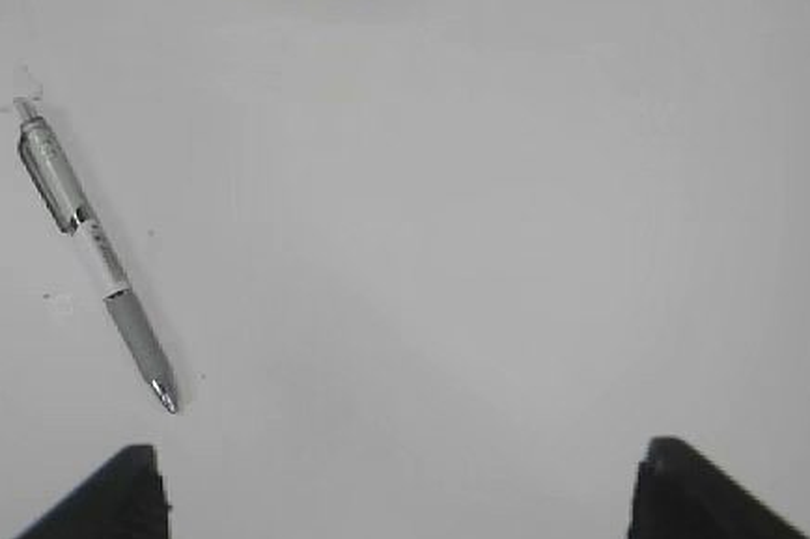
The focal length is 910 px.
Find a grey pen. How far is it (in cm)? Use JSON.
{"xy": [41, 153], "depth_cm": 39.0}
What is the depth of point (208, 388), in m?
0.39
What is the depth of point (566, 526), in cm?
40.3
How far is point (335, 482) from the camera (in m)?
0.39
